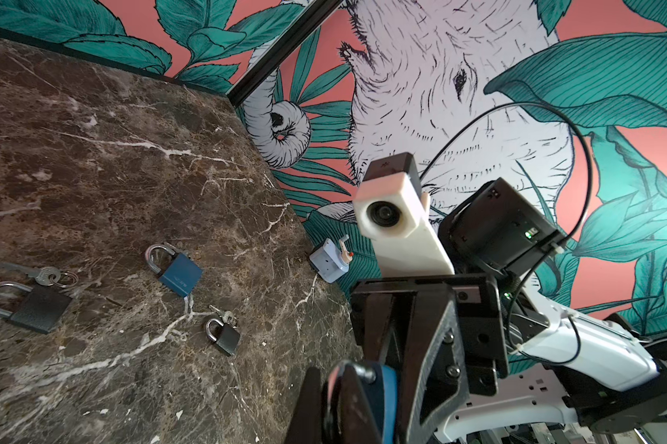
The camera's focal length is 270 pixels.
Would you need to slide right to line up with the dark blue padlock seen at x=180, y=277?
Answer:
No
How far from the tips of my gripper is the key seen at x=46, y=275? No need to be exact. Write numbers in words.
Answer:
Thirty centimetres
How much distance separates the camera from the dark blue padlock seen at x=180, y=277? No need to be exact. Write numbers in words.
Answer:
Thirty-four centimetres
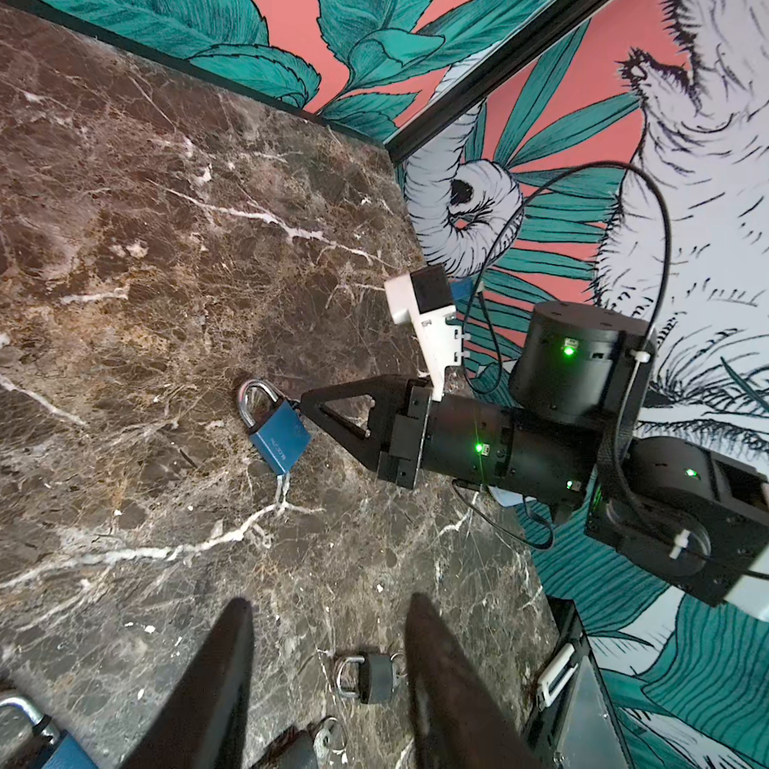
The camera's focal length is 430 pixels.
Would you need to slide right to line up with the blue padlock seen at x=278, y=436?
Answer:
No
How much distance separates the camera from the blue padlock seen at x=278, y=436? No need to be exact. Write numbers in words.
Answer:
Thirty-four centimetres
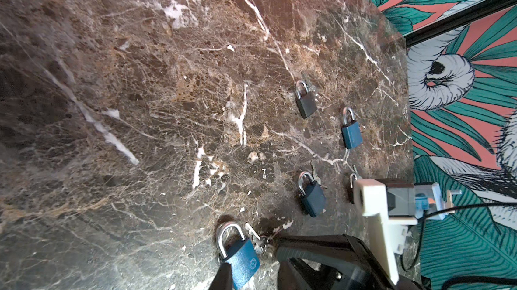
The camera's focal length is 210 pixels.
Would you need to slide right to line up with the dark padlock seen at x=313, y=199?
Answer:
Yes
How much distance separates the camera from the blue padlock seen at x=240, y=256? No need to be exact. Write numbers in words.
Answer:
Twenty-one centimetres
